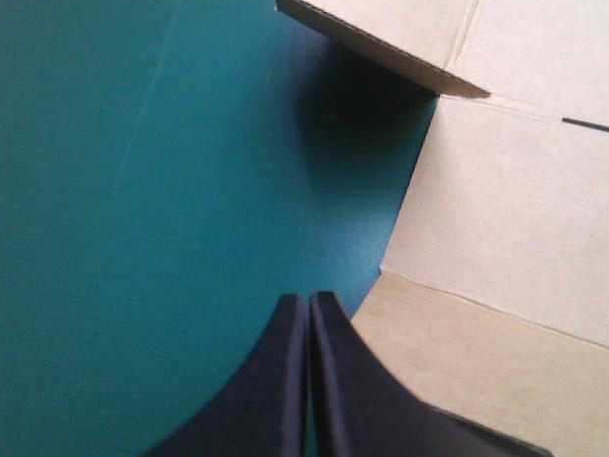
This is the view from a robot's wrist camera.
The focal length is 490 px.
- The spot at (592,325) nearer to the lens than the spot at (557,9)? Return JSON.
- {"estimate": true}
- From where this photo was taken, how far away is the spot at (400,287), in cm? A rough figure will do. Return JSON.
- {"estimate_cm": 22}
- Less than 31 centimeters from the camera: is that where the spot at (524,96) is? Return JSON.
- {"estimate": true}
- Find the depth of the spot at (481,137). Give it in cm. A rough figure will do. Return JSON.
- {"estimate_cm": 23}
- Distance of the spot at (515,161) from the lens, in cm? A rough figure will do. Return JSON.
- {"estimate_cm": 23}
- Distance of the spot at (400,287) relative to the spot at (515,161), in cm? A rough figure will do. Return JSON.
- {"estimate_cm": 8}
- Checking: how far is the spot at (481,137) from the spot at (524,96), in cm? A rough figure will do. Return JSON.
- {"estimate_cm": 3}
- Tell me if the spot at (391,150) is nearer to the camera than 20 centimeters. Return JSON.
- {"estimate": false}
